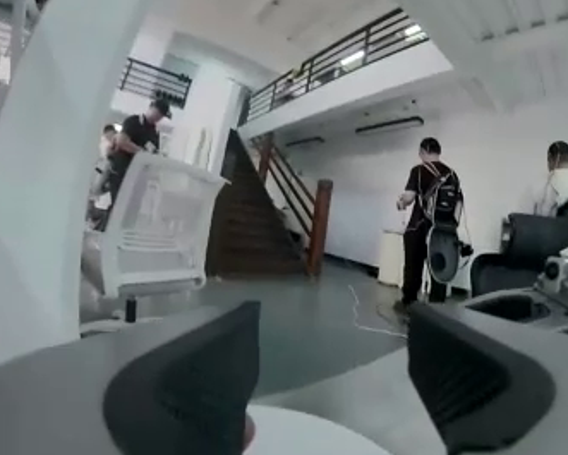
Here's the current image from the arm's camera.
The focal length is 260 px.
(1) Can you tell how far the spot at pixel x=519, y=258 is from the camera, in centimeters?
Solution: around 60.2 cm
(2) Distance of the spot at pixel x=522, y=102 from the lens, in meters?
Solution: around 2.134 m
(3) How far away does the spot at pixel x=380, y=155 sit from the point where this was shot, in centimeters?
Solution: around 388.1 cm
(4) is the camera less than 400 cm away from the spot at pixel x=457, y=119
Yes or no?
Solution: yes
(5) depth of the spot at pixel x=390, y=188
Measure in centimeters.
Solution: around 374.1 cm
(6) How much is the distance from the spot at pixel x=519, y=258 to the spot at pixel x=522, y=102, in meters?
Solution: around 3.158 m
